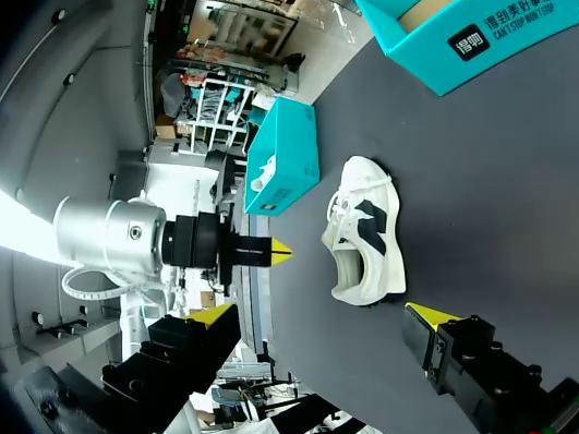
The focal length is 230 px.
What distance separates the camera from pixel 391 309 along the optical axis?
0.367 metres

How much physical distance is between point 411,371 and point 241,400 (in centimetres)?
225.6

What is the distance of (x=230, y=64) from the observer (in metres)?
2.716

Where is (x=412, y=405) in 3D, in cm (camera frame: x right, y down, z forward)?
(21.1, 34.9, 26.8)

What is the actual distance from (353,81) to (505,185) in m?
0.487

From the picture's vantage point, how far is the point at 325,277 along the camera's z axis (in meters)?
0.586

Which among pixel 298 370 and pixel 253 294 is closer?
pixel 298 370

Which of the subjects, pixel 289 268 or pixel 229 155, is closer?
pixel 289 268

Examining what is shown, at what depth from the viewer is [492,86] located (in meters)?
0.197

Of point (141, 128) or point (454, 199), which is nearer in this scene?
point (454, 199)

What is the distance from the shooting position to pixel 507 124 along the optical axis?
0.606 feet

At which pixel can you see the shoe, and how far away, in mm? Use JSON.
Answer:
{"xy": [364, 240], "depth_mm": 350}

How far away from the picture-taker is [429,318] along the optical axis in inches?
2.86

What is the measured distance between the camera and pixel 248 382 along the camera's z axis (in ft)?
6.644

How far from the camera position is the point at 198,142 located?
4.825 metres

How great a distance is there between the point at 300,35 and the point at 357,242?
4751 millimetres

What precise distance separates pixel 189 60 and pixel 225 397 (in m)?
4.114

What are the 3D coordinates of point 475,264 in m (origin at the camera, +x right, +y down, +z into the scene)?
(0.251, 0.065, 0.231)
